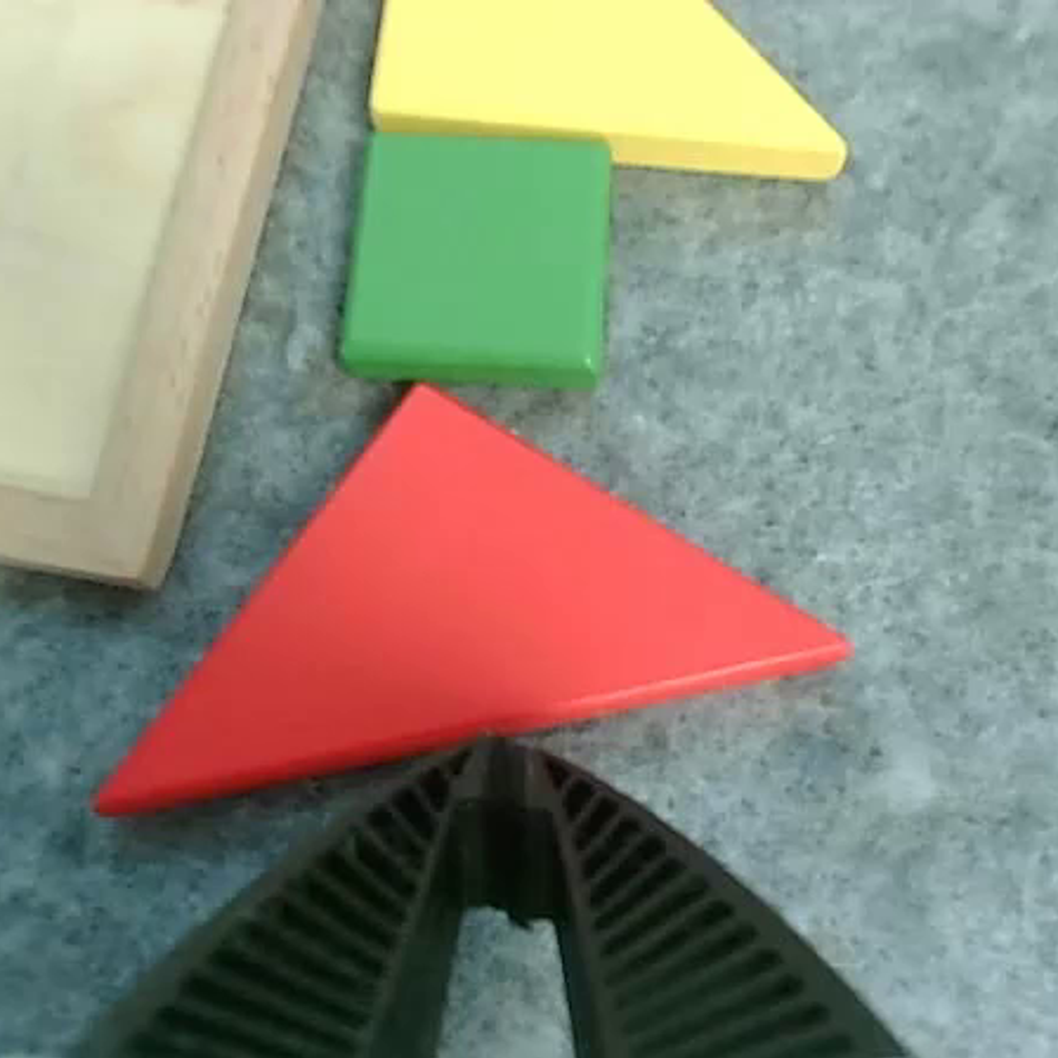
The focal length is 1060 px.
the green square at 482,246 width (real):
0.034 m
